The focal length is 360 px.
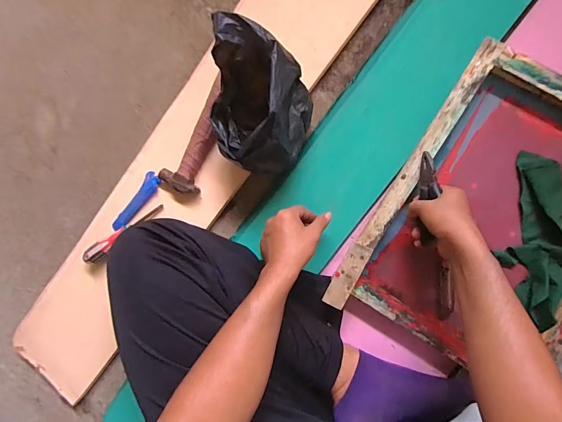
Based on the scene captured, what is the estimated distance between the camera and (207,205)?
2.240 ft

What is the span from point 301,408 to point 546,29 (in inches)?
27.96

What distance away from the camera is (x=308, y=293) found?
600 mm

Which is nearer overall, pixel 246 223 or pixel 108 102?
pixel 246 223

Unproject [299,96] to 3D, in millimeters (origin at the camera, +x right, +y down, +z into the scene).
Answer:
(33, -184, 583)

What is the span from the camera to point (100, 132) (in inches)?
29.55

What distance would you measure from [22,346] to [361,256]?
694 mm

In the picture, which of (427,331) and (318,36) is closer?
(427,331)

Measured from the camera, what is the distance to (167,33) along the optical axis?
72.6 cm

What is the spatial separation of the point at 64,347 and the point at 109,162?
1.225ft

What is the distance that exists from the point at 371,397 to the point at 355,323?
0.121 m

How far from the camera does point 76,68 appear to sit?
0.784 m

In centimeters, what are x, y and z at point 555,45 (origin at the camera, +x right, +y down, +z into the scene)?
(45.0, -26.9, 55.1)

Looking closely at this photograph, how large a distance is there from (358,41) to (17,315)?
34.40 inches

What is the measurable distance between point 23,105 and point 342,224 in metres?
0.697

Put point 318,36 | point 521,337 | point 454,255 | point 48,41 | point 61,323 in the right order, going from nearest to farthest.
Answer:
point 521,337 < point 454,255 < point 318,36 < point 61,323 < point 48,41

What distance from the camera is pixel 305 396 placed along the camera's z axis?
515 millimetres

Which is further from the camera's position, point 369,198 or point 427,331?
point 369,198

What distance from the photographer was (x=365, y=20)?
0.626 m

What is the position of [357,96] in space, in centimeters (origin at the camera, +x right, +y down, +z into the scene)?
(13.6, -19.8, 62.1)

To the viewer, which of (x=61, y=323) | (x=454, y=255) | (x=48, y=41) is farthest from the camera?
(x=48, y=41)

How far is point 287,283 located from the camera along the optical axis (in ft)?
1.661

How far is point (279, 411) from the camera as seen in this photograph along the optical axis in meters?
0.488
